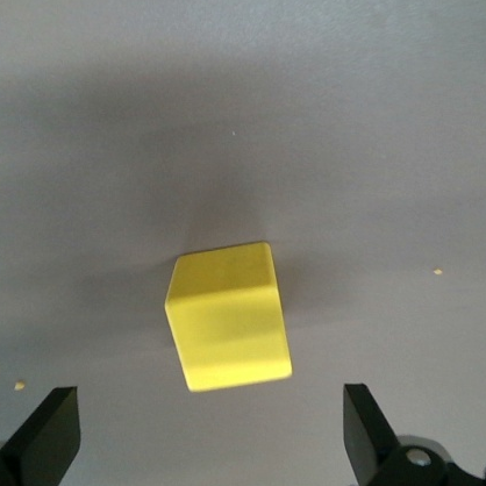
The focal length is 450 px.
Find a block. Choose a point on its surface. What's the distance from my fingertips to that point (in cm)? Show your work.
Where the fingertips would meet: pixel (211, 393), depth ≈ 16.4 cm
Block: pixel (229, 317), depth ≈ 19.5 cm
Forward = object depth - fingertip depth = 19.5 - 16.4 = 3.1 cm
Right of the fingertips ≈ 0.6 cm
Down from the fingertips ≈ -2.2 cm
Distance = √(forward² + right² + down²) = √(3.1² + 0.6² + (-2.2)²) = 3.8 cm
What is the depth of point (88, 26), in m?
0.192
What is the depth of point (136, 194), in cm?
22.0
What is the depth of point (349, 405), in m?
0.138
